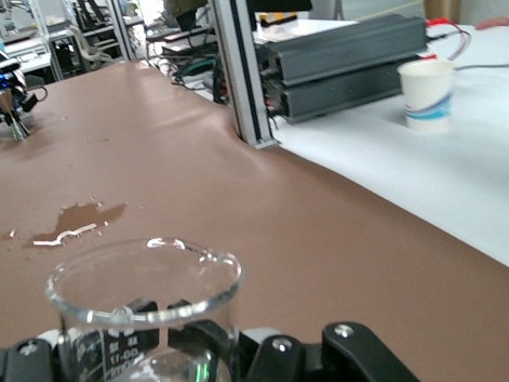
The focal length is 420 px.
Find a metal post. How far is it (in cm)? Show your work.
Pixel: (232, 57)
Edge pixels: (216, 21), (248, 15)
Size in pixels = √((248 − 216)² + (21 − 15)²) = 33 px
Actual size ≈ 4.4 cm
Depth = focal length × actual size ÷ size in pixels = 420 × 4.4 ÷ 33 = 56.0 cm
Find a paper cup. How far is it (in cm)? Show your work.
Pixel: (425, 79)
Edge pixels: (425, 61), (425, 131)
Size in pixels = 131 − 61 = 70 px
Actual size ≈ 9.7 cm
Depth = focal length × actual size ÷ size in pixels = 420 × 9.7 ÷ 70 = 58.2 cm
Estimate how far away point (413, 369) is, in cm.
26.4
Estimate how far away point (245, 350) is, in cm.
11.7
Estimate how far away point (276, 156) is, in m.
0.58
